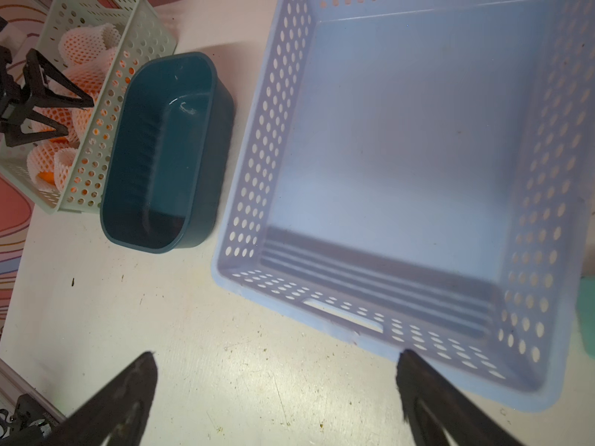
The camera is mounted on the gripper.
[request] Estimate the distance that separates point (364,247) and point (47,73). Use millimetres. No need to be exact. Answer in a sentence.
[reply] The distance is about 463 millimetres.
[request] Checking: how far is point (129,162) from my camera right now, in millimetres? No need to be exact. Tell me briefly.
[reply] Looks like 360 millimetres.
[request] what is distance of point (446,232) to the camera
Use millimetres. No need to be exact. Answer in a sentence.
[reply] It's roughly 253 millimetres from the lens.
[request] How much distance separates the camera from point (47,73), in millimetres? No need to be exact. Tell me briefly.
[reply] Looks like 311 millimetres.
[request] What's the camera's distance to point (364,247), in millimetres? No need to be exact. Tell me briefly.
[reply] Maybe 275 millimetres.
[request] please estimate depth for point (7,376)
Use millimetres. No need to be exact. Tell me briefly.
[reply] 456 millimetres from the camera.
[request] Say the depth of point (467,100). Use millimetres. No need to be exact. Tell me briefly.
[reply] 263 millimetres from the camera.
